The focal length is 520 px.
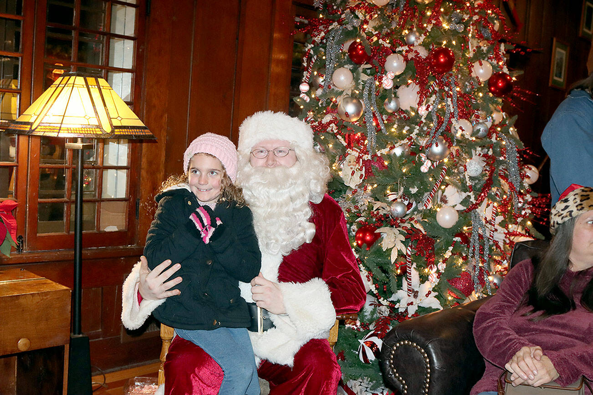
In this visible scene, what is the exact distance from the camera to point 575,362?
6.05 ft

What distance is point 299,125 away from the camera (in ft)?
8.13

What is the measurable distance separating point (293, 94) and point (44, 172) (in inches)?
80.1

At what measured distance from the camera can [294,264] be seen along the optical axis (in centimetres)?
237

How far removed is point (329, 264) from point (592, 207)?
1.08 m

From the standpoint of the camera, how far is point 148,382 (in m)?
3.08

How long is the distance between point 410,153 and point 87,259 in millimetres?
2167

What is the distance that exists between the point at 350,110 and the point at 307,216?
1.28 m

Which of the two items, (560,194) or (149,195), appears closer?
(560,194)

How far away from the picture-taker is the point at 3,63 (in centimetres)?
289

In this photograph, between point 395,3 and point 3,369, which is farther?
point 395,3

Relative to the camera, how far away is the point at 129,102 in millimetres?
3352

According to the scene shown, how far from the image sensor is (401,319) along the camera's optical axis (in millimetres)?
3359

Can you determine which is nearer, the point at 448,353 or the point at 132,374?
the point at 448,353

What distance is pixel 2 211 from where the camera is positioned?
2.46 metres

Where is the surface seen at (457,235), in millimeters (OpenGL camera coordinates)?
(1046, -244, -3373)

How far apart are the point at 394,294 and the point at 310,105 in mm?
1497

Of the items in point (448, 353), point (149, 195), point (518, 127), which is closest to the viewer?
point (448, 353)

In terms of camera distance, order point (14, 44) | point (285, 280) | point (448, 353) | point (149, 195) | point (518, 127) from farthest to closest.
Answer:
point (518, 127) → point (149, 195) → point (14, 44) → point (285, 280) → point (448, 353)

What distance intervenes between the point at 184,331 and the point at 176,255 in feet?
1.10

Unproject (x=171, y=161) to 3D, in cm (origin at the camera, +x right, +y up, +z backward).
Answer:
(-85, 25, -354)

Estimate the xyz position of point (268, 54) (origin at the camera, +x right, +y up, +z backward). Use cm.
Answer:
(-21, 109, -397)

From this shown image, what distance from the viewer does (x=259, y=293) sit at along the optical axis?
2121 millimetres
